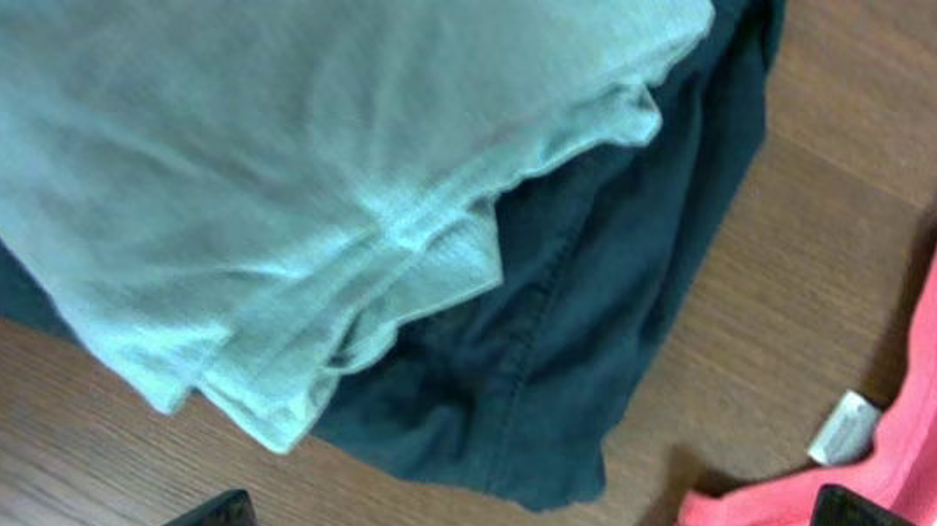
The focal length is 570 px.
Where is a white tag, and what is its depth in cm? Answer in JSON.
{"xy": [843, 440], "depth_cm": 24.4}
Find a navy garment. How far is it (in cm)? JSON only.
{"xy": [486, 409], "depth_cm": 19.2}
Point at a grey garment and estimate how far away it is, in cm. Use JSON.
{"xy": [251, 156], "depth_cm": 14.0}
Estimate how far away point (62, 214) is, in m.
0.135
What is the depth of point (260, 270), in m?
0.144
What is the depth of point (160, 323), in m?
0.136
